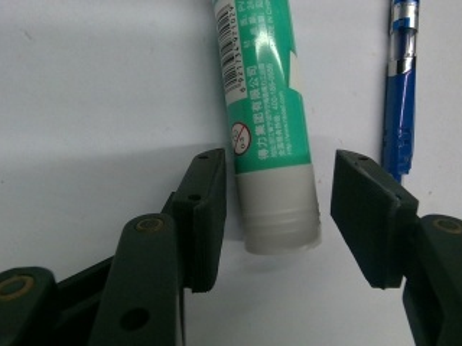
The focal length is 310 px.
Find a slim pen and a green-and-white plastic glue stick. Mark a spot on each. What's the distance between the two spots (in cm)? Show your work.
Slim pen: at (402, 92), depth: about 13.5 cm
Green-and-white plastic glue stick: at (270, 108), depth: about 9.2 cm
Difference in the image plane: about 6.1 cm
Depth difference = 13.5 - 9.2 = 4.3 cm
Distance = sqrt(difference in the image plane^2 + depth difference^2) = sqrt(6.1^2 + 4.3^2) = 7.5 cm
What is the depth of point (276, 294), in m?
0.117
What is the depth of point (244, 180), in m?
0.096
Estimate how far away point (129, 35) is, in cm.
10.1
